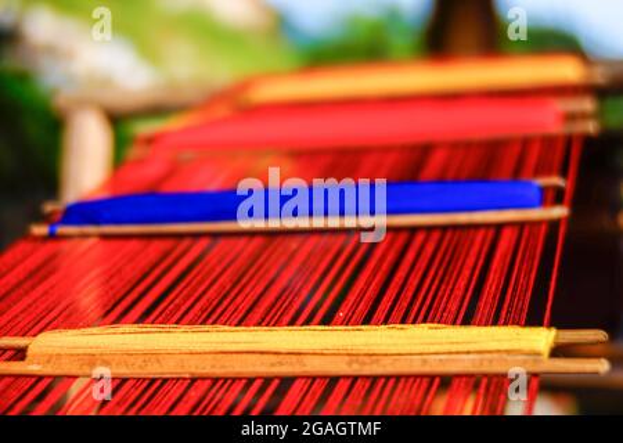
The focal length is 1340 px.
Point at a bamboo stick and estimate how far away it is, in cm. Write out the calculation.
Position in the image: (326, 227)
Edge pixels: (31, 231), (566, 215)
Apparent size = sqrt((566 - 31)^2 + (231 - 215)^2) = 535 px
Real size: about 63.4 cm
Distance = focal length * real size / apparent size = 1340 * 63.4 / 535 = 158.8 cm
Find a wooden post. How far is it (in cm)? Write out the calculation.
Position in the image: (85, 151)
Edge pixels: (78, 198), (90, 104)
Apparent size = sqrt((90 - 78)^2 + (198 - 104)^2) = 95 px
Real size: about 14.6 cm
Distance = focal length * real size / apparent size = 1340 * 14.6 / 95 = 205.9 cm
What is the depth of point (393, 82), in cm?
197.5
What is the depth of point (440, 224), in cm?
158.9
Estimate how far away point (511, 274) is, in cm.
150.4
